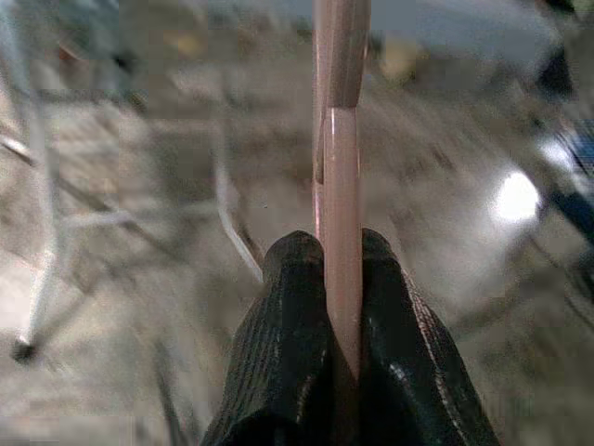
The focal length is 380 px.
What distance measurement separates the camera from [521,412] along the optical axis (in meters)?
0.912

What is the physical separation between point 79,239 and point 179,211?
0.237 m

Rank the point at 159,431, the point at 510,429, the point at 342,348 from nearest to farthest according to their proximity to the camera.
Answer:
the point at 342,348 → the point at 159,431 → the point at 510,429

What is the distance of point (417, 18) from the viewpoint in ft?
0.968

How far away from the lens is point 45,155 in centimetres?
67.1

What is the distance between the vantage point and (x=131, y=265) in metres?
0.869

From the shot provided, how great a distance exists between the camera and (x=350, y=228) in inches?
2.69

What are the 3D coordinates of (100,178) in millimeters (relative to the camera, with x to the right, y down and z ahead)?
(-513, -103, 986)

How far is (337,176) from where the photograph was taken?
0.072 m

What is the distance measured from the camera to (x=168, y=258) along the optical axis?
902 mm

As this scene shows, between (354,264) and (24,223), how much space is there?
1.017 m

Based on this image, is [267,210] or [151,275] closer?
[151,275]

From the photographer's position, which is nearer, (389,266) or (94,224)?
(389,266)

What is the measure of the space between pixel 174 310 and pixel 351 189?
839 millimetres

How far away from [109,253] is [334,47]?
0.919 meters

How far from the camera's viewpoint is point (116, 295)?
82.2 cm

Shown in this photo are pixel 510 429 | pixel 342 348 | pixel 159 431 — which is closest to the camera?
pixel 342 348

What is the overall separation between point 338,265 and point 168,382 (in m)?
0.798

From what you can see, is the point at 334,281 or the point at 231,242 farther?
the point at 231,242

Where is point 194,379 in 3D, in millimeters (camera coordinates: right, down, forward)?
(-208, 326, 765)

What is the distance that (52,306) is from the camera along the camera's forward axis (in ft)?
2.561

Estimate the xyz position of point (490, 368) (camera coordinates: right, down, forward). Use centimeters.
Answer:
(49.9, 38.7, 97.4)

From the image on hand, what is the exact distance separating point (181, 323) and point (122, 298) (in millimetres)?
140
